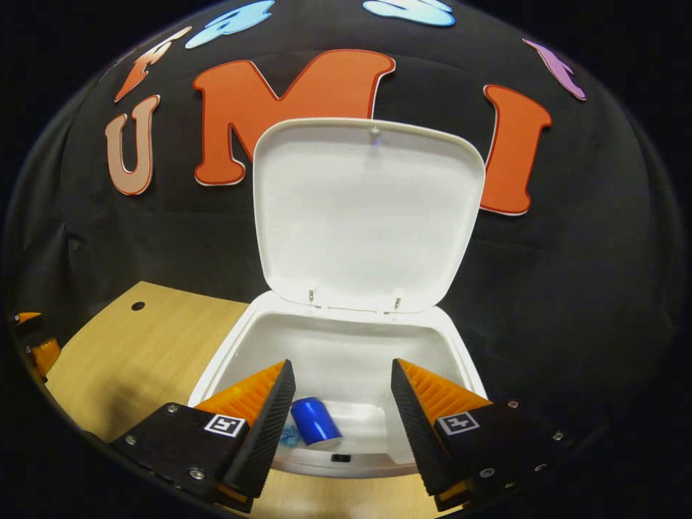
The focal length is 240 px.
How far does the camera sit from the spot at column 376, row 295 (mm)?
~204 millimeters
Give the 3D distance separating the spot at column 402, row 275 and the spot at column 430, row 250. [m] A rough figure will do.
~0.03 meters
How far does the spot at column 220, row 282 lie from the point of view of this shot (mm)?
~510 millimeters
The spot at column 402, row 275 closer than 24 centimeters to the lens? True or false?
true
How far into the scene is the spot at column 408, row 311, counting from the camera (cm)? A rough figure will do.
~21 centimeters
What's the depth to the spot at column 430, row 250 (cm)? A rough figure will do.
~18 centimeters
